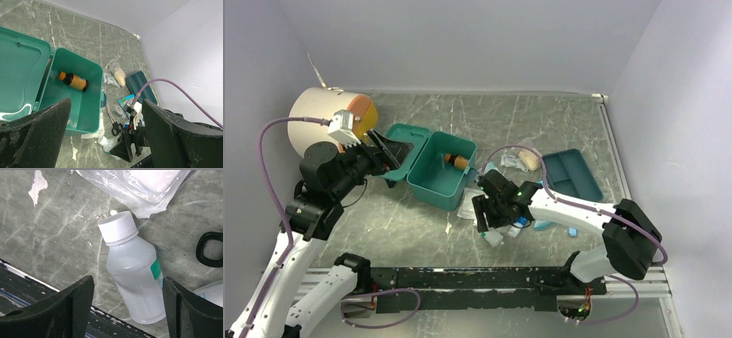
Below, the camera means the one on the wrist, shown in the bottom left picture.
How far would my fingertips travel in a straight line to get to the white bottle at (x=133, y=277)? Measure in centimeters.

0.3 centimeters

